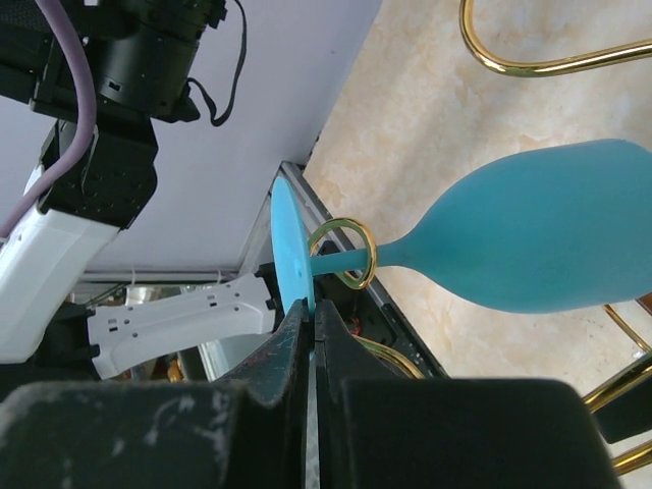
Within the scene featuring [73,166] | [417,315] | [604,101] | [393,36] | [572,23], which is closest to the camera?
[73,166]

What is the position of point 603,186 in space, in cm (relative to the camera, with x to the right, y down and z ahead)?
(10.4, -2.3, 14.8)

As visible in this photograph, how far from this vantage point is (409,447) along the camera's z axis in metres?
0.03

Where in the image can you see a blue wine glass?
[550,245]

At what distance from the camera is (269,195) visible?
79.3 centimetres

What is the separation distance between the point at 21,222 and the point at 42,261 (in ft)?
0.10

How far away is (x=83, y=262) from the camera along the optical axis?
30.4cm

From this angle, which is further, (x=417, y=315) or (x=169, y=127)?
(x=169, y=127)

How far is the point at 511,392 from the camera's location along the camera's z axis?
34 millimetres

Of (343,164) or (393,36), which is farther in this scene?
(343,164)

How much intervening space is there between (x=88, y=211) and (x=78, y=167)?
0.112 feet

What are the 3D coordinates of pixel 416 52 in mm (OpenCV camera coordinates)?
(115, -249, 506)

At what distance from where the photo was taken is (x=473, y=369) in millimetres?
432

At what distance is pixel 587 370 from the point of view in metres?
0.34

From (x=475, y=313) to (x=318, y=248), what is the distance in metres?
0.29

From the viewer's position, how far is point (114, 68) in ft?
0.73

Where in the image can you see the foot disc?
(287, 251)

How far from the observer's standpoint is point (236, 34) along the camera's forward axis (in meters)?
0.57

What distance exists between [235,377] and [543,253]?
12.4 centimetres
